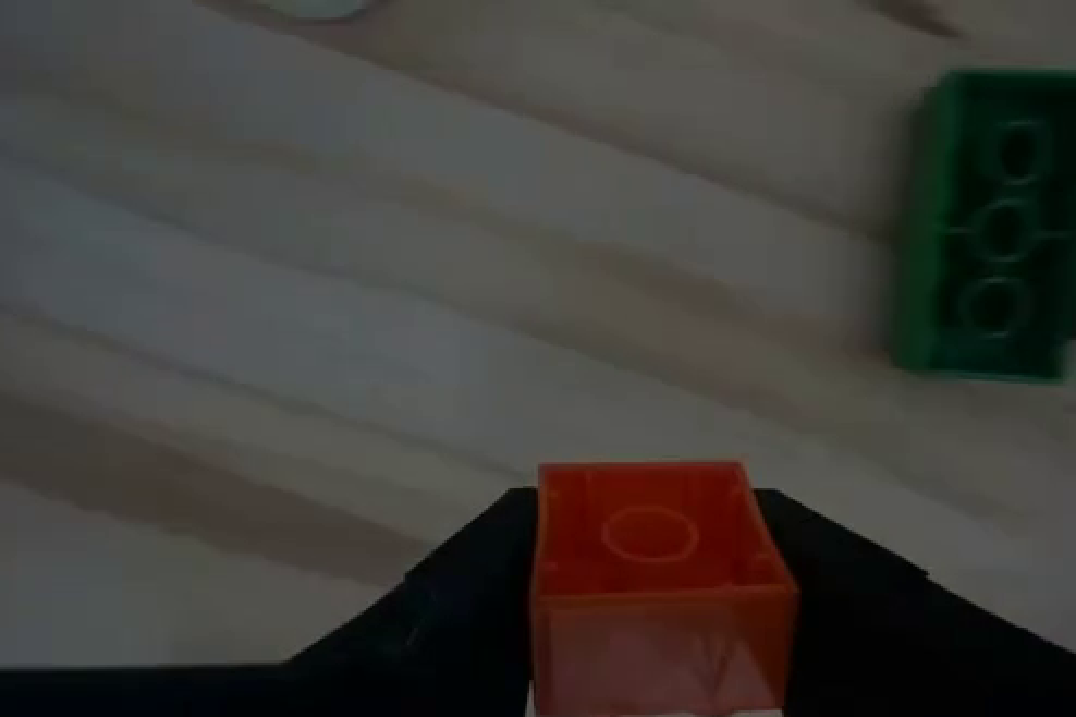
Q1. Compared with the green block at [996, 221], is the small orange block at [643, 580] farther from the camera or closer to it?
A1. closer

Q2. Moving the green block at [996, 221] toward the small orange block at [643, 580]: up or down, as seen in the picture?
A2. down

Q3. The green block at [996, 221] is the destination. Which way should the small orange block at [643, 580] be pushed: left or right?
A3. right

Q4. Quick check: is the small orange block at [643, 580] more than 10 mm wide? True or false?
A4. true

